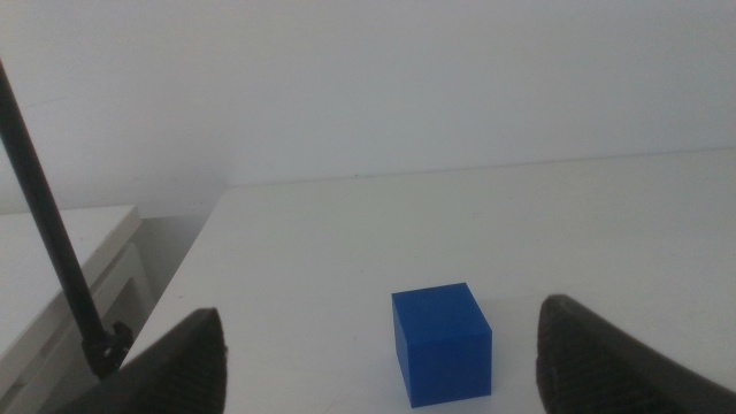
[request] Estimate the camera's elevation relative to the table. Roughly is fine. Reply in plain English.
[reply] The lens's height over the table is 251 mm.
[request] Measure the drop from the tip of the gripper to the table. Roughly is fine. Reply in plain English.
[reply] To bring its tips level with the table, the hand must descend 173 mm.
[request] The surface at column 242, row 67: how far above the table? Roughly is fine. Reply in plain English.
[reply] Measured up from the table, the surface at column 242, row 67 is at 149 mm.
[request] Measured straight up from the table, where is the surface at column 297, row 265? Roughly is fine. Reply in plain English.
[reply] The surface at column 297, row 265 is 0 mm above the table.
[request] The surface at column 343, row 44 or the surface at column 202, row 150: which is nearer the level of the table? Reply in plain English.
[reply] Of the surface at column 343, row 44 and the surface at column 202, row 150, the surface at column 202, row 150 is lower.
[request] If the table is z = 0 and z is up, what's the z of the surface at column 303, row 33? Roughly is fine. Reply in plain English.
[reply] Measured up from the table, the surface at column 303, row 33 is at 180 mm.
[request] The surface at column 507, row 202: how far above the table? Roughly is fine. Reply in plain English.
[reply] The surface at column 507, row 202 is 0 mm above the table.
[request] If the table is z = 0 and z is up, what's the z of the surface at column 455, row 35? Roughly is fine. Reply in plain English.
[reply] Relative to the table, the height of the surface at column 455, row 35 is 160 mm.
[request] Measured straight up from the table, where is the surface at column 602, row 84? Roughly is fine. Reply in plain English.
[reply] Measured up from the table, the surface at column 602, row 84 is at 90 mm.
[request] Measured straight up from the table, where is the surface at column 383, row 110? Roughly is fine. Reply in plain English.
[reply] The surface at column 383, row 110 is 84 mm above the table.
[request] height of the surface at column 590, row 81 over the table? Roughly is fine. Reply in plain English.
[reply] The surface at column 590, row 81 is 94 mm above the table.
